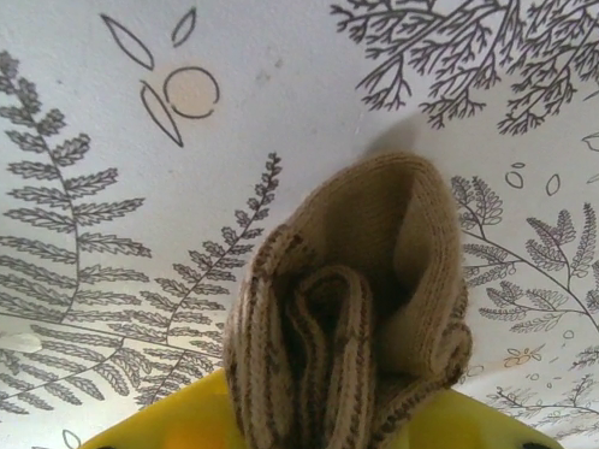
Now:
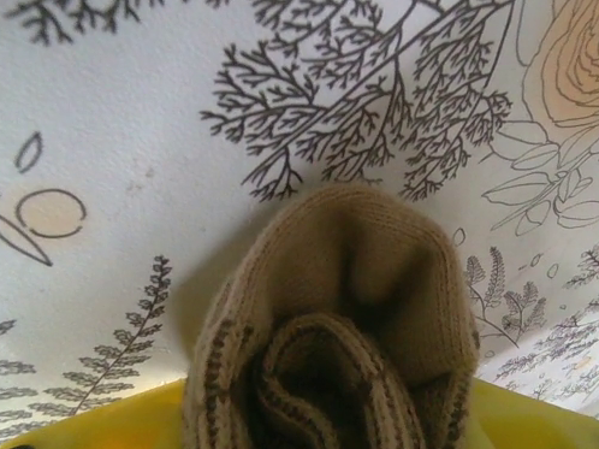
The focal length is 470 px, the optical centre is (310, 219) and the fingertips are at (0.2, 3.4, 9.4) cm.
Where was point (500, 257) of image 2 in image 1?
[594, 217]
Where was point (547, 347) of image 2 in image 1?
out of view
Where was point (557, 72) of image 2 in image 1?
out of view
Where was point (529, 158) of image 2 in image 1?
out of view
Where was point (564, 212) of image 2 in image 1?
out of view
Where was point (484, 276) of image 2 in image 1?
[574, 236]
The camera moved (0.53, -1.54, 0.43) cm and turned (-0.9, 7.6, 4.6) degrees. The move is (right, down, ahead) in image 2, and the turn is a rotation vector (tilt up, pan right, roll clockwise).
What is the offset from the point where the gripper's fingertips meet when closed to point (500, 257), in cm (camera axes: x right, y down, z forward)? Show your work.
Match in image 1: (594, 217)
Lens distortion: small
Corrected for the turn = (594, 217) rotated by (0.9, -7.6, -4.6) degrees = (514, 191)
Parallax in y = 191 - 257 = -66 px
Pixels from centre = 191 - 219 = -28 px
Depth = (focal length * move down - pixels from centre * move ahead) / parallax = (470 * (-1.54) - (-28) * 0.43) / (-66) = (-723.8 - (-12.04)) / (-66) = -711.76 / (-66) = 10.8 cm
Right of the camera = (x - centre x) * depth / focal length = (500 - 310) * 10.8 / 470 = 4.4 cm
Down from the camera = (y - centre y) * depth / focal length = (257 - 219) * 10.8 / 470 = 0.9 cm
From the fingertips = (right, down, depth) - fingertips = (4.4, 0.9, 10.8) - (0.2, 3.4, 9.4) = (4.2, -2.5, 1.4) cm
Would the fingertips close on that exact spot? no
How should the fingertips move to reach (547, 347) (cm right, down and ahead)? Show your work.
Match in image 1: out of view, so can't triangulate
Depth by eye: about 16.8 cm
Right of the camera = (x - centre x) * depth / focal length = (547 - 310) * 16.8 / 470 = 8.5 cm
Down from the camera = (y - centre y) * depth / focal length = (347 - 219) * 16.8 / 470 = 4.6 cm
From the fingertips = (right, down, depth) - fingertips = (8.5, 4.6, 16.8) - (0.2, 3.4, 9.4) = (8.3, 1.2, 7.4) cm
Would the fingertips close on that exact spot? no
